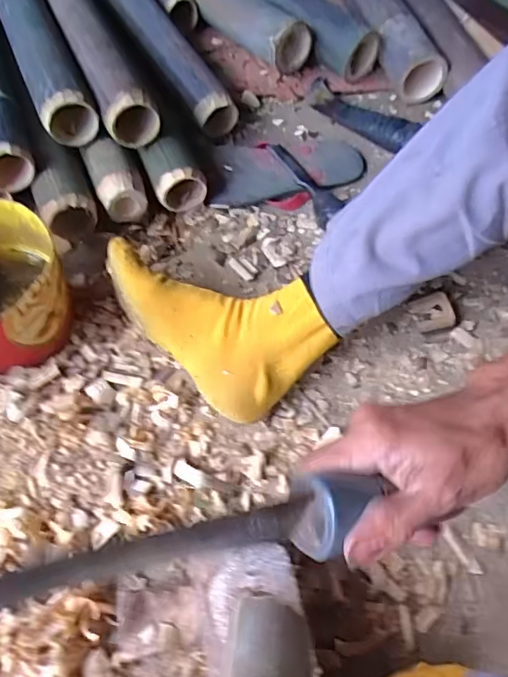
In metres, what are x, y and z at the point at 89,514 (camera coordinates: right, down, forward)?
(-0.138, 0.148, 0.443)

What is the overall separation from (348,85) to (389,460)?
66.1cm

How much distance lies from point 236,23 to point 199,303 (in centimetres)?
53.5

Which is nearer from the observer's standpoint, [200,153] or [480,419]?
[480,419]

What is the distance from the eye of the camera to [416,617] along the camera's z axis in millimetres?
431

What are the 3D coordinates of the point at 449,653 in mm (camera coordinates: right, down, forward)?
(151, 244, 423)

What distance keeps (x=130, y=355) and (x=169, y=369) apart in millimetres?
42

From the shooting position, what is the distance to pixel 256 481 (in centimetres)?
47.5

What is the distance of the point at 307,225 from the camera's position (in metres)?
0.633

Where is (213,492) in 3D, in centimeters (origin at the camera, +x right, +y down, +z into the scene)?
(-3.6, 13.4, 46.4)

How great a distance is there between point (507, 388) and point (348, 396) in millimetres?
239

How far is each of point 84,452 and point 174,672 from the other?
0.191m

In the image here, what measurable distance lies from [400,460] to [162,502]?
249 mm

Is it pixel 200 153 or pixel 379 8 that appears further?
pixel 379 8

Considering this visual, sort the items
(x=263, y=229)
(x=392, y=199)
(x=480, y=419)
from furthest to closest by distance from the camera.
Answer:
(x=263, y=229), (x=392, y=199), (x=480, y=419)

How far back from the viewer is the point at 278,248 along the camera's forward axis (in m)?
0.610

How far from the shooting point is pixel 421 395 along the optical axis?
53.0cm

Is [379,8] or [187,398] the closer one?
[187,398]

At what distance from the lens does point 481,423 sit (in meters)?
0.281

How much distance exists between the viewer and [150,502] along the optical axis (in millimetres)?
447

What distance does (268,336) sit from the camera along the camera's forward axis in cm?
47.7

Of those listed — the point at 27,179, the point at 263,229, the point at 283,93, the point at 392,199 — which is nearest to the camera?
the point at 392,199

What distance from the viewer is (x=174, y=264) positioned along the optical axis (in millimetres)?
597
